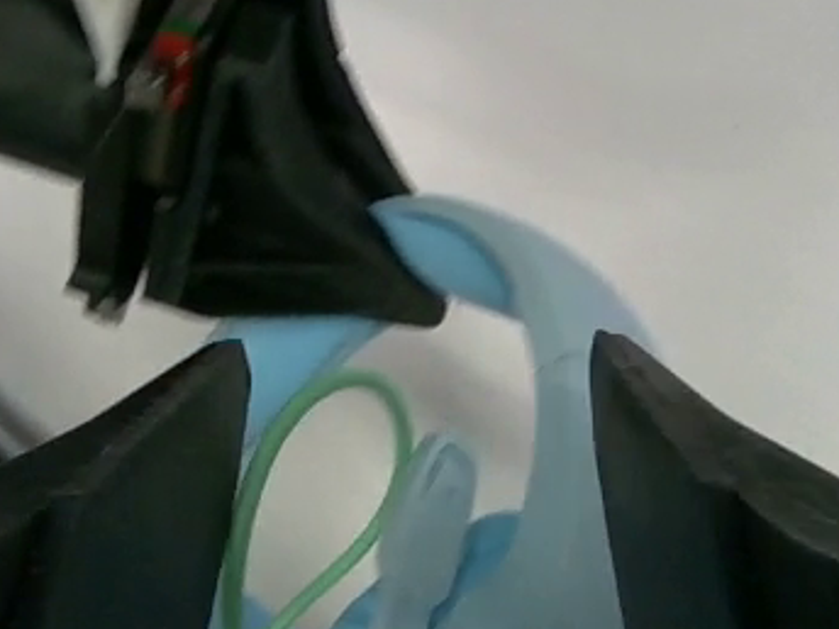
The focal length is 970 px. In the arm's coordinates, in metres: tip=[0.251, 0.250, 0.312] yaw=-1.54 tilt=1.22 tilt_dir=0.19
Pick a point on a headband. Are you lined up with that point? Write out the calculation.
Headband: at (559, 301)
Going straight down, the gripper lands at: (722, 475)
Error right in the image: about 0.007 m, after correcting for the viewing angle (in raw pixels, the point is left of the landing spot)
Error up in the image: about 0.020 m
Image right, in the arm's axes = (cos(yaw), sin(yaw)) = (cos(-1.54), sin(-1.54)) = (0.031, -1.000)
Image up, in the arm's axes = (-sin(yaw), cos(yaw)) = (1.000, 0.031)
Move = error right * image right + error up * image up = 0.007 * (0.031, -1.000) + 0.020 * (1.000, 0.031) = (0.020, -0.006) m
Target = tip + move = (0.251, 0.250) + (0.020, -0.006) = (0.271, 0.244) m
Distance to move = sqrt(0.020^2 + (-0.006)^2) = 0.021 m
Lined up (within 0.02 m)? 0.021 >= 0.02, so no
